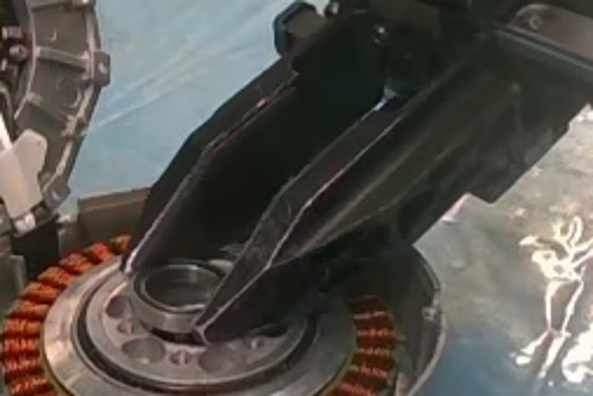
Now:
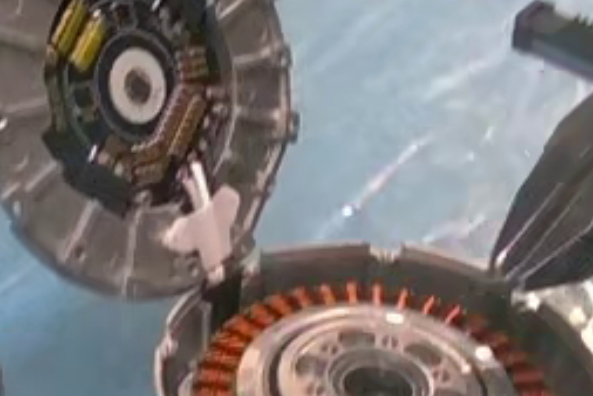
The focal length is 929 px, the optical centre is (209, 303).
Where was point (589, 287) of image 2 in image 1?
[471, 232]
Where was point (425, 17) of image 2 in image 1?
out of view
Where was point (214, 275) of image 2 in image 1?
[23, 223]
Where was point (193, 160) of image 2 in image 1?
out of view
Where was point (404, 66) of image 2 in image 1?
hidden
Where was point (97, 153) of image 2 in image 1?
out of view
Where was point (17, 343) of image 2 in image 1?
out of view
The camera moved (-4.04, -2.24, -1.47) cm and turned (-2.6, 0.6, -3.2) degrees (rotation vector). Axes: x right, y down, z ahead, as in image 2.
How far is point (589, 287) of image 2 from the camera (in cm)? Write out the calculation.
Match in image 1: (471, 232)
Lens distortion: small
With the camera's turn undone = (471, 232) rotated by (2.6, -0.6, 3.2) degrees = (466, 204)
Disparity in x = 466 - 589 = -123 px
Pixels from centre = 466 - 209 = 257 px
Depth = (focal length * move right - pixels from centre * move ahead) / disparity = (929 * (-4.04) - 257 * (-1.47)) / (-123) = (-3753.16 - (-377.79)) / (-123) = -3375.37 / (-123) = 27.4 cm
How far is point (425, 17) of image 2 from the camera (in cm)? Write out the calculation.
Match in image 1: out of view, so can't triangulate
Depth: about 44.9 cm
